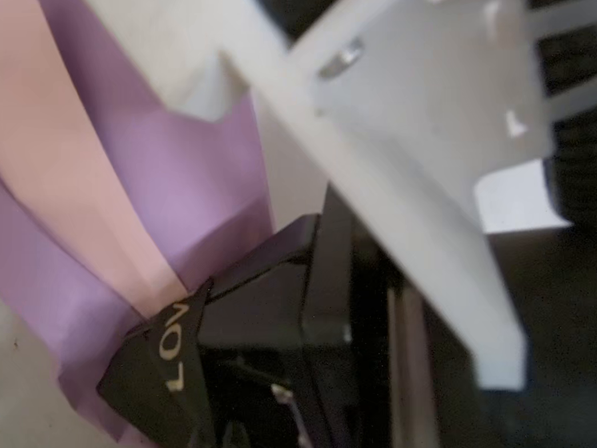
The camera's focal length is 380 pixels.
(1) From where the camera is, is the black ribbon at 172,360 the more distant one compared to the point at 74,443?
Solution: no
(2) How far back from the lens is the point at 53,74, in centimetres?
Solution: 8.8 centimetres
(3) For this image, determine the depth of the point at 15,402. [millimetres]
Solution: 132 millimetres
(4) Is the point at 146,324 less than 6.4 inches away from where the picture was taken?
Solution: yes
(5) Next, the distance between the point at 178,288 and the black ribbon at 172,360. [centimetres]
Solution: 2.4 centimetres
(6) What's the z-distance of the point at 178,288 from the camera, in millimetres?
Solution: 112 millimetres
